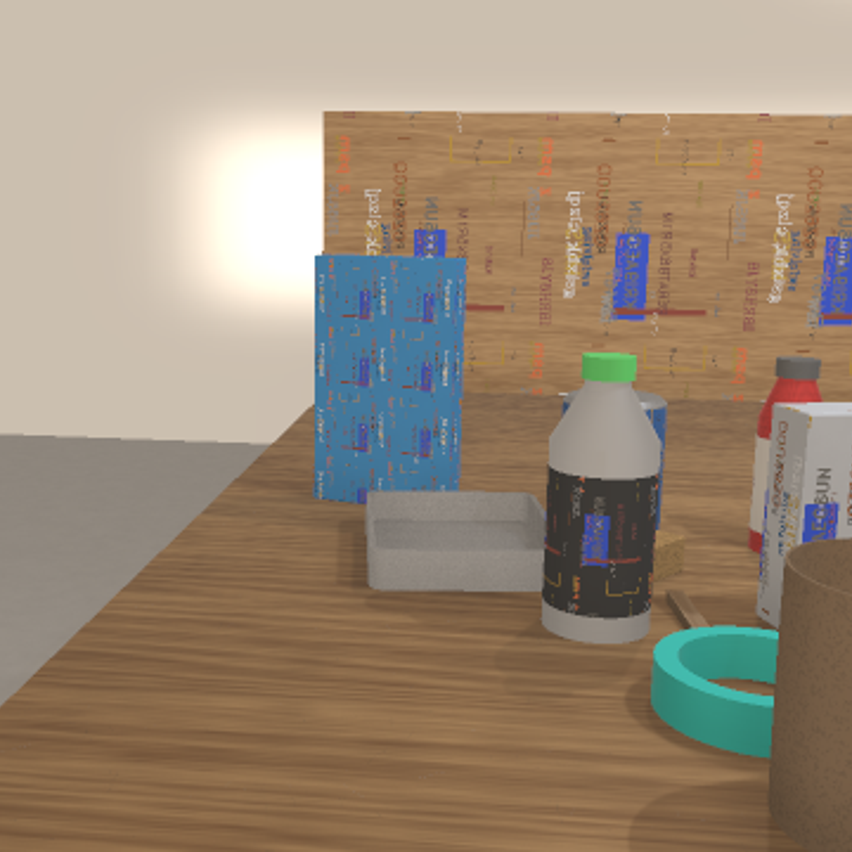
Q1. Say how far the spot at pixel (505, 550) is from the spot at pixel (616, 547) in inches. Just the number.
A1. 4.2

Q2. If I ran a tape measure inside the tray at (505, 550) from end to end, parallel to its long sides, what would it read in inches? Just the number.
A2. 5.9

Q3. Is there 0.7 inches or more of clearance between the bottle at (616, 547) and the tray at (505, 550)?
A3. yep

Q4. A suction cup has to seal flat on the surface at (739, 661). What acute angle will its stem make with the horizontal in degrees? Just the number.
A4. 0

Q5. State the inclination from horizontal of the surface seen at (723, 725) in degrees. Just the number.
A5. 90

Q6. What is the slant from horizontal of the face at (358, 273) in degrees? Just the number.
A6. 90

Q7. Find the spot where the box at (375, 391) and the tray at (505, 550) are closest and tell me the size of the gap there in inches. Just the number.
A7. 1.1

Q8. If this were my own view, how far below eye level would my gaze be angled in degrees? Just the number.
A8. 10

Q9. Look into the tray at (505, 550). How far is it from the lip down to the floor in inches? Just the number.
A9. 0.9

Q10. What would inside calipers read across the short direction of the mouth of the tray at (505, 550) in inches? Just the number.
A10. 4.7

